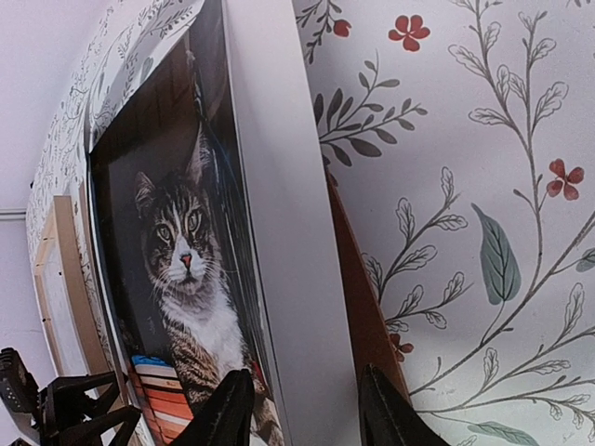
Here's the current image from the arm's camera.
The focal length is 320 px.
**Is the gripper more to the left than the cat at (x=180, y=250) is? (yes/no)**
No.

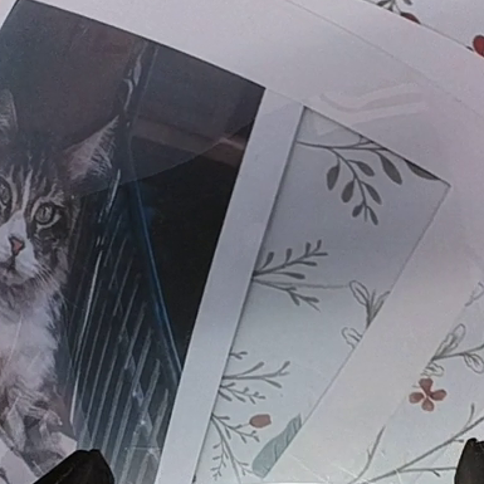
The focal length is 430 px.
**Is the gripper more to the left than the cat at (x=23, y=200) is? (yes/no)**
No.

